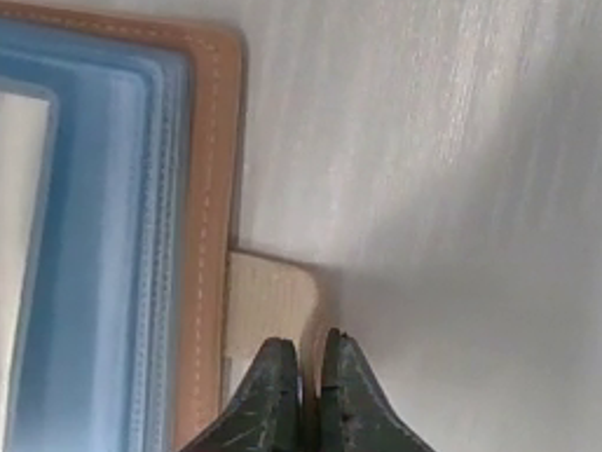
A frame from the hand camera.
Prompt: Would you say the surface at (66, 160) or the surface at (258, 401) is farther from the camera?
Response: the surface at (66, 160)

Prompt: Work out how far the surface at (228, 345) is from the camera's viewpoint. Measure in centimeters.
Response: roughly 18.0 cm

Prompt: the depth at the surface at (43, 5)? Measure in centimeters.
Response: roughly 17.8 cm

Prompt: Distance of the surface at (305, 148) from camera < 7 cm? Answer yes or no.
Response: no

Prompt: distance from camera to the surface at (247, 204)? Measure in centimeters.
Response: roughly 17.3 cm

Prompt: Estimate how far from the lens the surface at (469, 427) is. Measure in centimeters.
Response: roughly 16.6 cm

